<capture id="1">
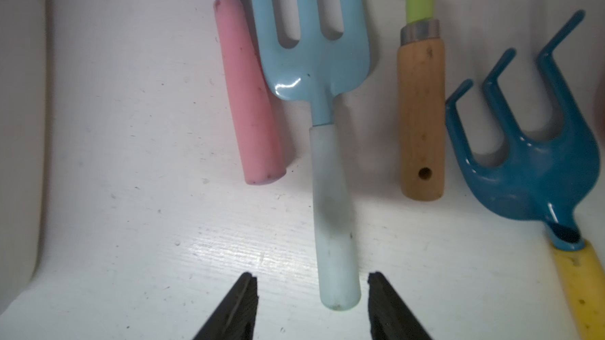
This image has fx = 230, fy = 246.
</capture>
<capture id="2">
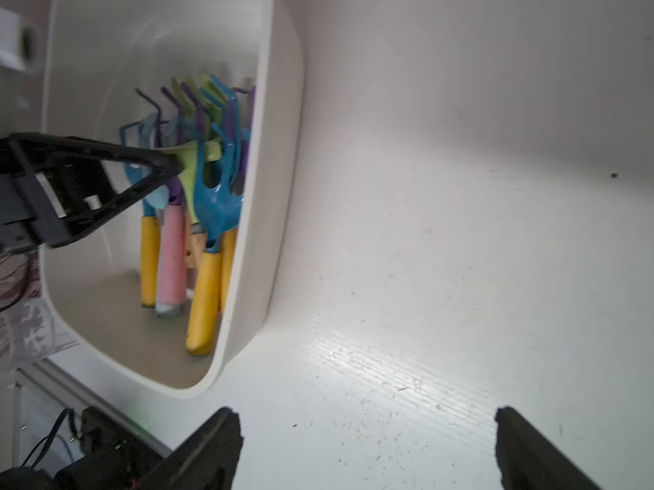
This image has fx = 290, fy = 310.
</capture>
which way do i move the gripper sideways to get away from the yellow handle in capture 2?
Right
